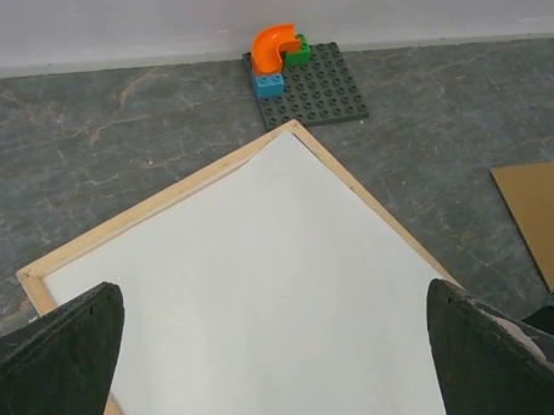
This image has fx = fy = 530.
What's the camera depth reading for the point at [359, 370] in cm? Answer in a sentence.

From where the picture was taken, the point at [359, 370] is about 47.5 centimeters away.

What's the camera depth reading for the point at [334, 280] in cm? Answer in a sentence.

From where the picture was taken, the point at [334, 280] is about 52.2 centimeters away.

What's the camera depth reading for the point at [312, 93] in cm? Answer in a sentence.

From where the picture was taken, the point at [312, 93] is about 64.9 centimeters away.

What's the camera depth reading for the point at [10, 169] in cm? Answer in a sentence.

From where the picture was taken, the point at [10, 169] is about 56.3 centimeters away.

